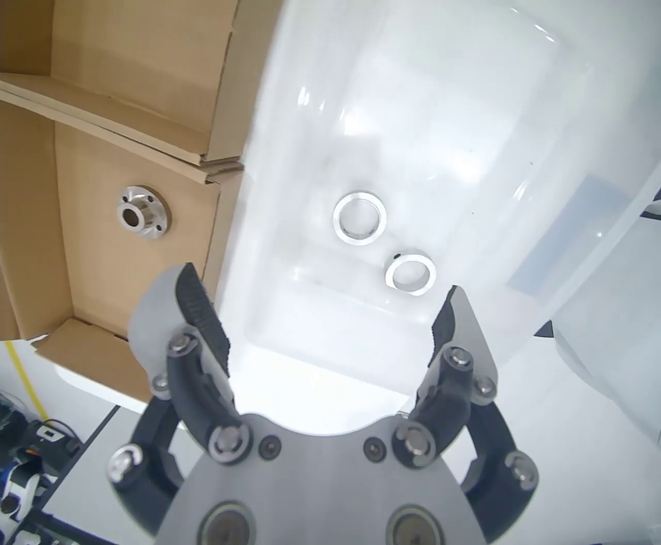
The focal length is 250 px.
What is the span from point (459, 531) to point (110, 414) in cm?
93.3

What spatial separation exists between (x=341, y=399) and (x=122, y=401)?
424mm

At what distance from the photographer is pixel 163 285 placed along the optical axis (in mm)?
102

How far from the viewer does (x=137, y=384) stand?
1.047 feet

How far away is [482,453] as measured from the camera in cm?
6.6

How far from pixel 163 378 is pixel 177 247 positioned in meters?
0.230

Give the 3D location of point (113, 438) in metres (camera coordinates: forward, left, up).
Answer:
(0.601, 0.546, -0.427)

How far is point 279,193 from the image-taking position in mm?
234

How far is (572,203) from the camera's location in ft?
0.677

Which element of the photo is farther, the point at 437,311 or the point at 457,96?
the point at 437,311

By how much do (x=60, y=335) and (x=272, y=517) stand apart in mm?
458

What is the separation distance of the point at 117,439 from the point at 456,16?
990mm

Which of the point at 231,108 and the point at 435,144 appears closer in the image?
the point at 231,108

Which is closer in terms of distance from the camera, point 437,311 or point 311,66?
point 311,66

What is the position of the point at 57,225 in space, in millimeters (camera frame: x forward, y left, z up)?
(274, 318, 61)

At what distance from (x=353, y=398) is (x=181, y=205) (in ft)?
1.112

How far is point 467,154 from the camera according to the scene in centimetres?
20.0

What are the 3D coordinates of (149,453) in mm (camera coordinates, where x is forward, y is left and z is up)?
(66, 49, -50)

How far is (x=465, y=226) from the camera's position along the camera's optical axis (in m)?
0.228

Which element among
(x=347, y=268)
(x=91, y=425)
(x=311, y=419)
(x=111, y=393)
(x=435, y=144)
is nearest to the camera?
(x=435, y=144)

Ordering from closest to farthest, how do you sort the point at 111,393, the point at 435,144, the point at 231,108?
the point at 231,108 → the point at 435,144 → the point at 111,393

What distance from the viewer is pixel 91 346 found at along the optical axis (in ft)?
1.082

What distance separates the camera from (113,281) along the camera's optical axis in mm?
308
